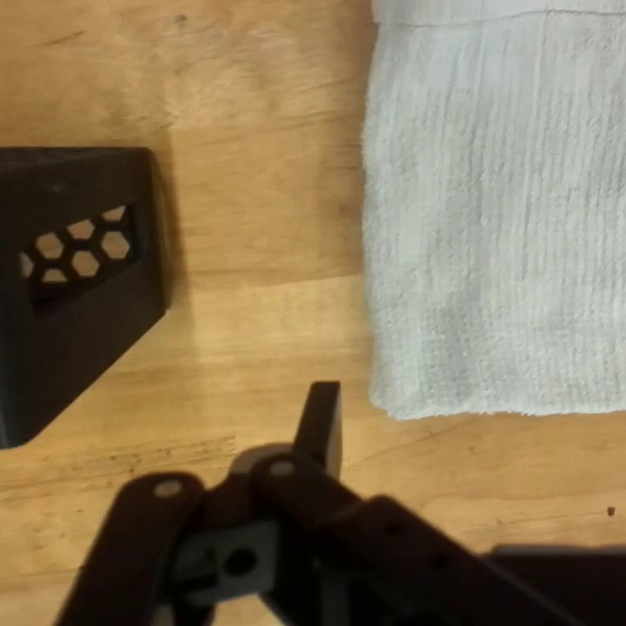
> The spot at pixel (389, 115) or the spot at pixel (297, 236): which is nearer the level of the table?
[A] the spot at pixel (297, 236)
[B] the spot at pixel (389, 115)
[A]
